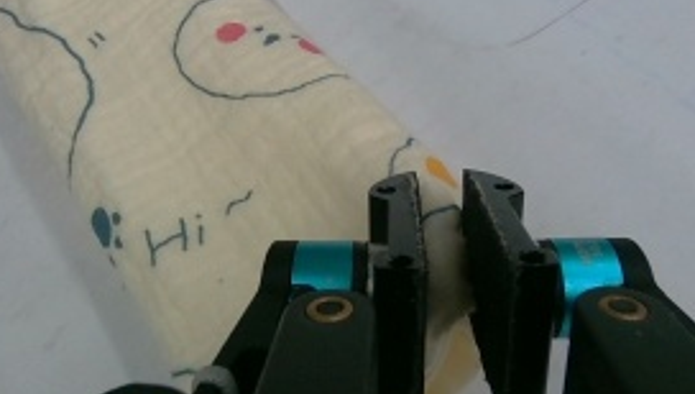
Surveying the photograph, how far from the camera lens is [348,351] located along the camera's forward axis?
0.061 meters

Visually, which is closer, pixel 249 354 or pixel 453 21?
pixel 249 354

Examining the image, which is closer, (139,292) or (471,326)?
(471,326)

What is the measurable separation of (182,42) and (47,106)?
41mm

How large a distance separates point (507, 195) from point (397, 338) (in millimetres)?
35

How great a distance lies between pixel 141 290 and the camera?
119mm

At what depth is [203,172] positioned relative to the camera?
0.406 feet

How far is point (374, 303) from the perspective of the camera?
0.075 metres

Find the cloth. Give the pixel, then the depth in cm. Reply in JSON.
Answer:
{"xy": [187, 111], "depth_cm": 13.5}

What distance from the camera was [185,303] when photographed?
11.1cm

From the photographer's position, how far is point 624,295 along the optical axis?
0.226 feet

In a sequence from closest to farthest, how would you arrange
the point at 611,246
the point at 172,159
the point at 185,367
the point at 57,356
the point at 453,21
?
the point at 611,246
the point at 185,367
the point at 172,159
the point at 57,356
the point at 453,21

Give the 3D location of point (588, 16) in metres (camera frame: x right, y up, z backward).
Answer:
(0.075, 0.056, -0.169)

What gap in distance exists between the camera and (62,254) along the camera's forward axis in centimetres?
16.5

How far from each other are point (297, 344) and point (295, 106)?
7.0 cm

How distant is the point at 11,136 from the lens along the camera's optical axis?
7.43 inches

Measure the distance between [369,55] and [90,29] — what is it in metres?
0.082

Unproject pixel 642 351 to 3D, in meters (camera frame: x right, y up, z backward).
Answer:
(0.032, -0.017, -0.059)
